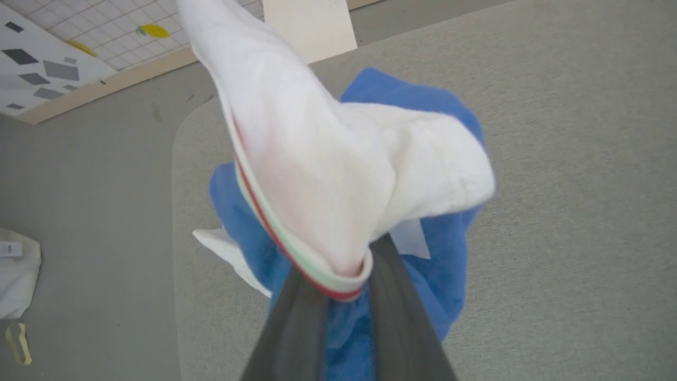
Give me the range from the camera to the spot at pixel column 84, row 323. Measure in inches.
The depth is 31.8 in.
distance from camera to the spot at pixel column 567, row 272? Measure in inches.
Approximately 8.9 in.
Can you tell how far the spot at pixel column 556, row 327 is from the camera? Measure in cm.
Somewhere near 22.2 cm.
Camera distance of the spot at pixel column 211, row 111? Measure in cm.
38.5 cm from the camera.
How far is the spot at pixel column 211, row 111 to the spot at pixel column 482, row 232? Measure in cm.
I get 38.9 cm.
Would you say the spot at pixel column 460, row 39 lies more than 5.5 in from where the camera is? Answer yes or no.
yes
